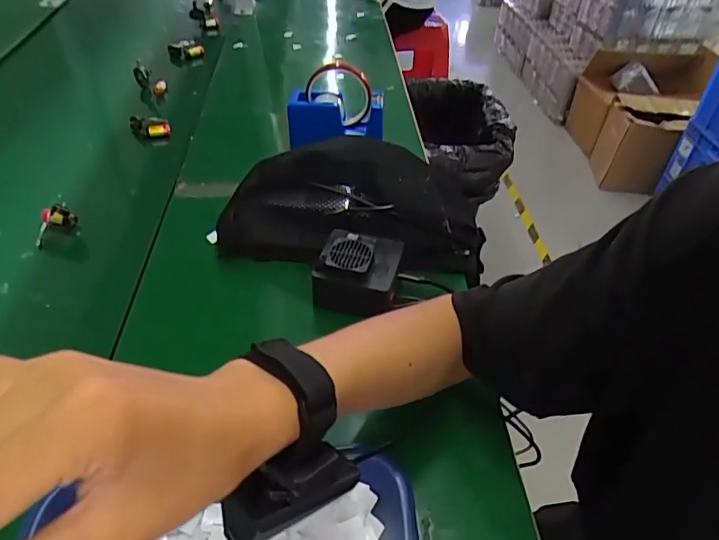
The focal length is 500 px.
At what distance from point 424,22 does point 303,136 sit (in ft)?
4.900

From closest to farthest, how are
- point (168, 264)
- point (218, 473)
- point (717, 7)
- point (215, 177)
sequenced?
point (218, 473) → point (168, 264) → point (215, 177) → point (717, 7)

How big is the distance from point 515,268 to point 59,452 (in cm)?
202.1

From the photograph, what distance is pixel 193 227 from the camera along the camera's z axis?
60.2cm

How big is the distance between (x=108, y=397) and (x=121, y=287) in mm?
470

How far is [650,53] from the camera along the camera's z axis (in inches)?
87.80

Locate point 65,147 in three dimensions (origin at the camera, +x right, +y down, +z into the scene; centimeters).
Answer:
(-76.1, -31.7, 130.3)

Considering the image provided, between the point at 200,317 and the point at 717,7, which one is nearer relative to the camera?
the point at 200,317

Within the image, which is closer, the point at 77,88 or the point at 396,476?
the point at 396,476

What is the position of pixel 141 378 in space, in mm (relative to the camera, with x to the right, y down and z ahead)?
(-81, 40, 187)

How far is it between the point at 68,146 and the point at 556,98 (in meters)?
2.152

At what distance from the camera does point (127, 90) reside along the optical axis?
48.65 inches

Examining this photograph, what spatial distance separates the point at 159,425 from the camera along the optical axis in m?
0.172

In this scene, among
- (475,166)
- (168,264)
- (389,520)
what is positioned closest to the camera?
(389,520)

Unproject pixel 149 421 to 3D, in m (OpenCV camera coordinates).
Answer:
(-0.070, 0.051, 0.169)

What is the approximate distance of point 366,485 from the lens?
0.356 m

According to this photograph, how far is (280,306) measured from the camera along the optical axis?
0.613 metres

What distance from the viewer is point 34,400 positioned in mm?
161

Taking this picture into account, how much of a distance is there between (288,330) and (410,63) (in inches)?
72.00

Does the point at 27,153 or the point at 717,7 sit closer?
the point at 27,153

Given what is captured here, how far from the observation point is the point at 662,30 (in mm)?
2281

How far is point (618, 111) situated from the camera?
2.025 metres

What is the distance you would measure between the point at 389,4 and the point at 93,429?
1.979 m
